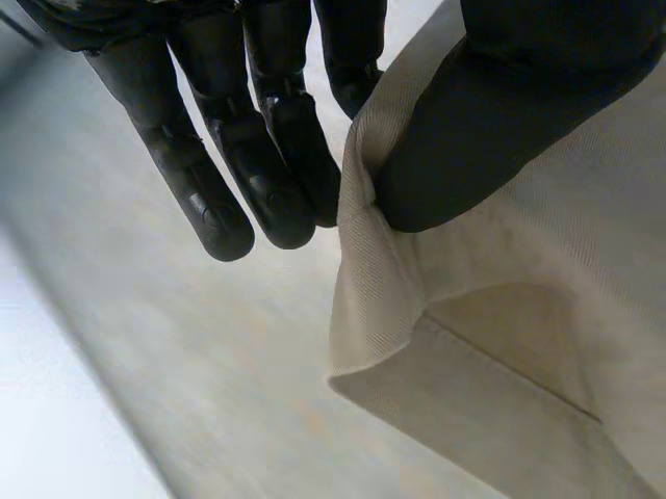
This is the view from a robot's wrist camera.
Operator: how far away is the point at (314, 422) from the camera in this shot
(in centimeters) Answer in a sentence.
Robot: I'd estimate 54.9 cm.
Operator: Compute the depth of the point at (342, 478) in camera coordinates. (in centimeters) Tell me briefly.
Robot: Roughly 52.0 cm from the viewpoint.
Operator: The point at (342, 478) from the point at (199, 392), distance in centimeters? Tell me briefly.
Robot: roughly 25.1 cm
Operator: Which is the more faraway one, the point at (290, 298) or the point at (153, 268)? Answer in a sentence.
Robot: The point at (153, 268) is deeper.
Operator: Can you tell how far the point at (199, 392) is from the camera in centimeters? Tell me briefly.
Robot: 62.1 cm or so.
